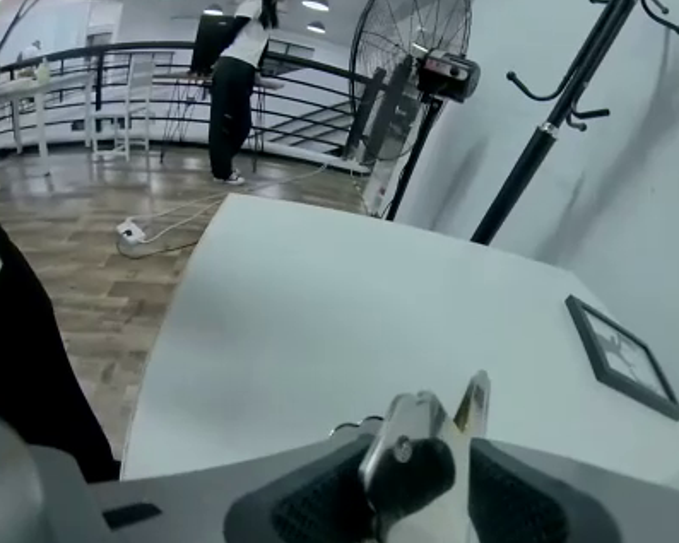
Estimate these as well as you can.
The picture puts point (512, 94) at a depth of 74.3 centimetres.
Point (288, 245) and point (334, 192) are 212.5 centimetres apart.
Point (288, 245) lies at roughly 27.3 centimetres from the camera.
